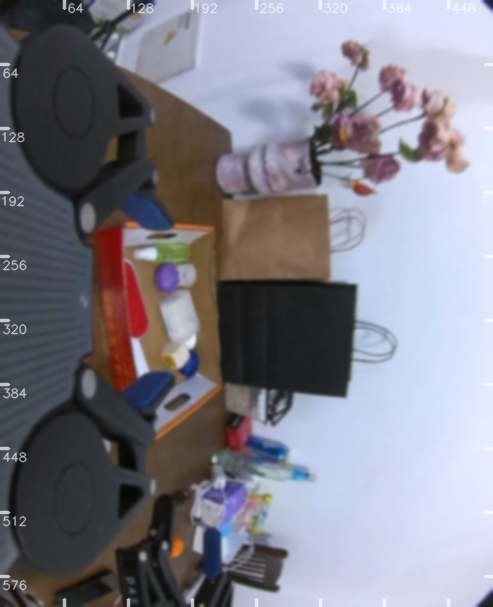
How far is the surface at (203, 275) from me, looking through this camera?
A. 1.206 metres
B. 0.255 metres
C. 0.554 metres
C.
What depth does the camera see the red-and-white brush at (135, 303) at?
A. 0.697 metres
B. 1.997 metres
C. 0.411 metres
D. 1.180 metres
C.
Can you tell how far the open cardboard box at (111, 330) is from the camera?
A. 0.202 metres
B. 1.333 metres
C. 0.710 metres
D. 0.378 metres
D.
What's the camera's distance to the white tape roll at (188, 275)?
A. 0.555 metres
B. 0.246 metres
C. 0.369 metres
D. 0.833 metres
A.
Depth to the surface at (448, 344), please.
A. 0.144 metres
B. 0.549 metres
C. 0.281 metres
B.
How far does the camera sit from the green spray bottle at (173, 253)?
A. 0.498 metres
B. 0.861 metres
A.
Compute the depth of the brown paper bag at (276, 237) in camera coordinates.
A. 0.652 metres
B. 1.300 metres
A.
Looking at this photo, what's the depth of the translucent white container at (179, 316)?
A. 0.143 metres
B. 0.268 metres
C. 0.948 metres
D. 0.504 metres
D.
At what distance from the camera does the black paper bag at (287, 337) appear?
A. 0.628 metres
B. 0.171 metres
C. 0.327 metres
A.
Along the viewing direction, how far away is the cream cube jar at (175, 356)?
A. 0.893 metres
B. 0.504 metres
B.
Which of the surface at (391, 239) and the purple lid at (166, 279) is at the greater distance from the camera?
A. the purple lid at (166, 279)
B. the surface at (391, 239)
B.
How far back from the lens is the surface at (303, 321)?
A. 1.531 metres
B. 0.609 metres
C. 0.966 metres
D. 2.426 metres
B.
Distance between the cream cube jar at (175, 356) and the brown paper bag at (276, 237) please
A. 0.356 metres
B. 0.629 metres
A.
